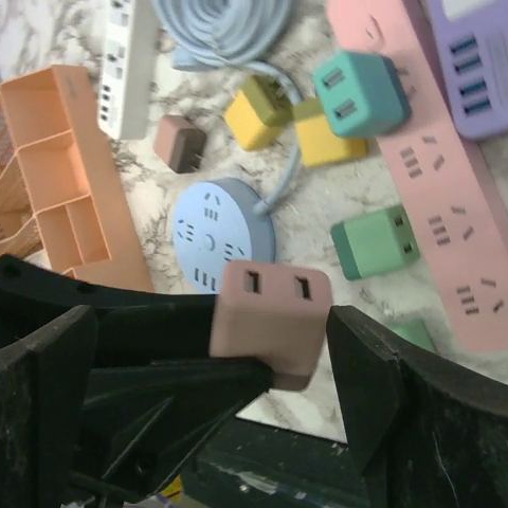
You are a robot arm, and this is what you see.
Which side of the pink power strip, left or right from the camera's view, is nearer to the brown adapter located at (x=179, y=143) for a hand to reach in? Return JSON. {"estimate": "left"}
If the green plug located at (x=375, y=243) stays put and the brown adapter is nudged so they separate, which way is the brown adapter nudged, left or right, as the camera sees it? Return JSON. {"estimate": "left"}
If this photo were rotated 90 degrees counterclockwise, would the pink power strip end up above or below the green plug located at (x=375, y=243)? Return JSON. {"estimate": "above"}
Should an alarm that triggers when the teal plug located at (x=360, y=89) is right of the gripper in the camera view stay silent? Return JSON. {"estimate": "no"}
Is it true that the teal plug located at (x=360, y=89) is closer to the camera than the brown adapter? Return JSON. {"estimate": "yes"}
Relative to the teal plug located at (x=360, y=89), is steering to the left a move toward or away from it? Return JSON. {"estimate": "away from"}
